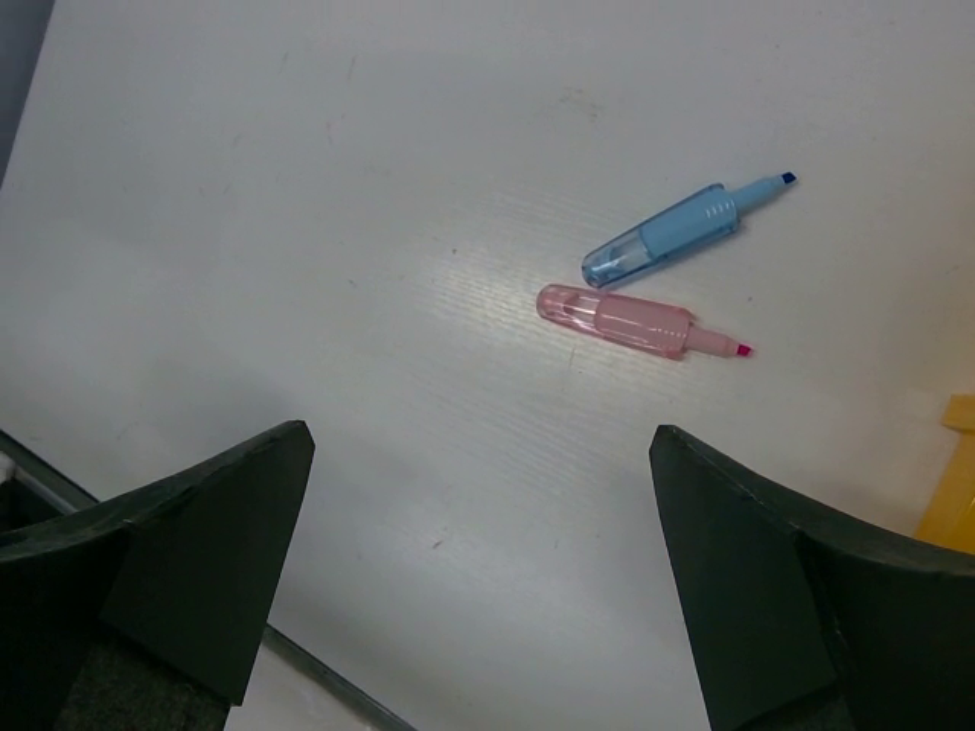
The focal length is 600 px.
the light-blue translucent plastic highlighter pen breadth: 2.4 centimetres.
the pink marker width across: 2.6 centimetres.
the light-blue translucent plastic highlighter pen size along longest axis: 11.4 centimetres.
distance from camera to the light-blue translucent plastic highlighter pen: 30.2 centimetres.
